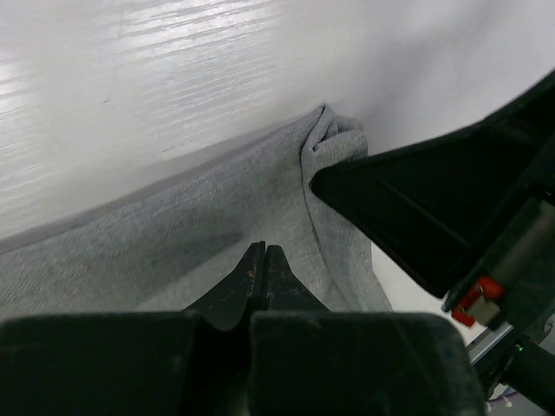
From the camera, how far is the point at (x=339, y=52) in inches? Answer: Close to 6.4 inches.
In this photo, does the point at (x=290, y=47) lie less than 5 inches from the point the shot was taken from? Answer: No
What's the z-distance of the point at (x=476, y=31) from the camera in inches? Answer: Somewhere near 8.1 inches.
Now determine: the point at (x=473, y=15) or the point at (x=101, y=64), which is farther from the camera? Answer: Probably the point at (x=473, y=15).
